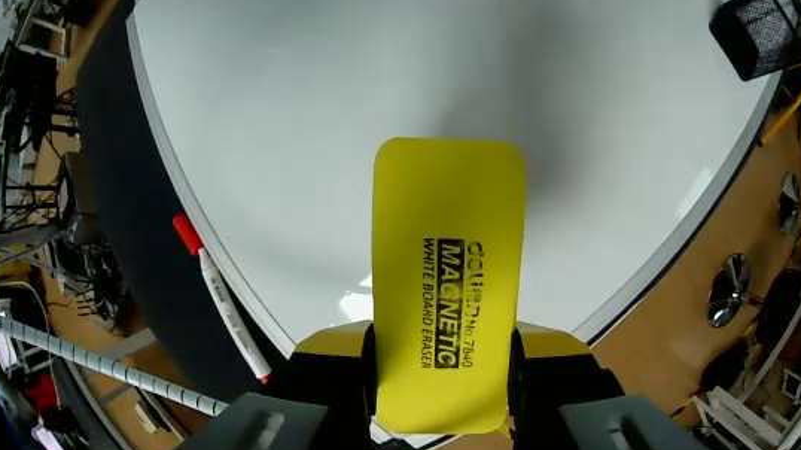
Does the eraser at (447,273) have a width larger than 3 centimeters? Yes.
